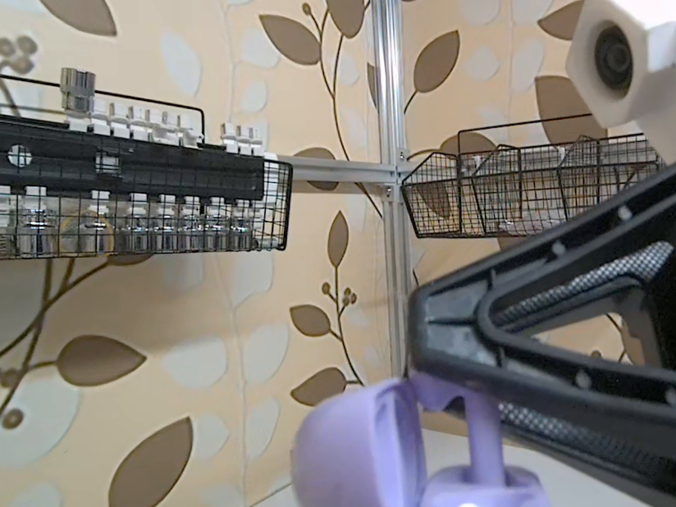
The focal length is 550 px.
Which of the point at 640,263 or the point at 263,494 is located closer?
the point at 640,263

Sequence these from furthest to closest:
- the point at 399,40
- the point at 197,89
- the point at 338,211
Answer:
the point at 399,40 → the point at 338,211 → the point at 197,89

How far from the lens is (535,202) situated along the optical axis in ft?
2.492

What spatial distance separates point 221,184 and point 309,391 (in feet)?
1.300

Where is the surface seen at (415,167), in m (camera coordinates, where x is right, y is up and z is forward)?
(0.141, 0.140, 0.959)

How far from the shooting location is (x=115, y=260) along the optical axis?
2.227ft

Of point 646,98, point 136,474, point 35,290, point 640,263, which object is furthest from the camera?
point 136,474

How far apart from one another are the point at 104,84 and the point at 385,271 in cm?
49.6

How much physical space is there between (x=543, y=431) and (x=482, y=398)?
21mm

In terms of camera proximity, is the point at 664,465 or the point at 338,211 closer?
the point at 664,465

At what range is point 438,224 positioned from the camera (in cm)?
90.8

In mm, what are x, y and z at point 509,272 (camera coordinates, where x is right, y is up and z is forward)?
(35, -4, 106)

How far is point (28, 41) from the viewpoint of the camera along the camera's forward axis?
2.055 ft

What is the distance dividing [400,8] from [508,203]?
1.324 feet

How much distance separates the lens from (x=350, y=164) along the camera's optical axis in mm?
891

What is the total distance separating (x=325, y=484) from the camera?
80 mm

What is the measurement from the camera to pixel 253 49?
2.631 ft

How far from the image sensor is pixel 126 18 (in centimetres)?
68.9

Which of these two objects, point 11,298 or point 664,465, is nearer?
point 664,465

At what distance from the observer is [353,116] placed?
0.937 meters

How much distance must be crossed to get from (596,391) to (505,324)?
0.098 feet

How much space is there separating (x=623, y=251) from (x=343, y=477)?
0.071m

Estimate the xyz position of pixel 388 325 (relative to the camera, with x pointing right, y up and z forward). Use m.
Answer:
(0.097, -0.120, 0.991)
